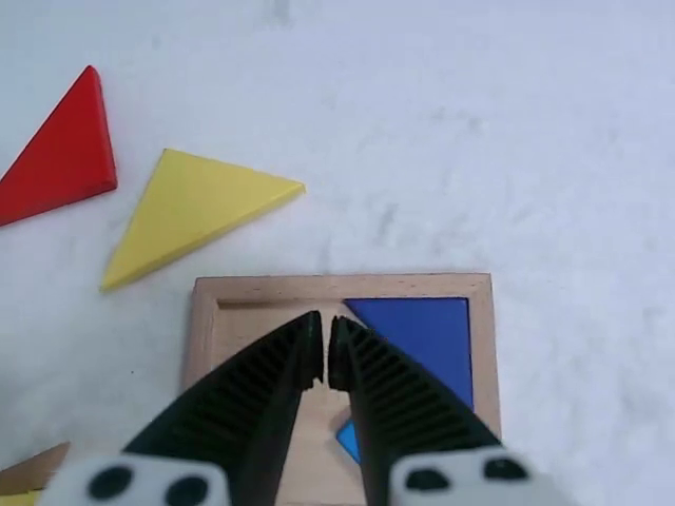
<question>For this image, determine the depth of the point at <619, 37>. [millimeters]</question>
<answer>218 millimetres from the camera.</answer>
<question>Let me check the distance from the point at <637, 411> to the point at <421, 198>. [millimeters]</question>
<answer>Approximately 114 millimetres.</answer>
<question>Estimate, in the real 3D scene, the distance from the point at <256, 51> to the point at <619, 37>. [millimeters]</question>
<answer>Best guess: 170 millimetres.</answer>
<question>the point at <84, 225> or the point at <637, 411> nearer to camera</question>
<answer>The point at <637, 411>, by the look of it.</answer>
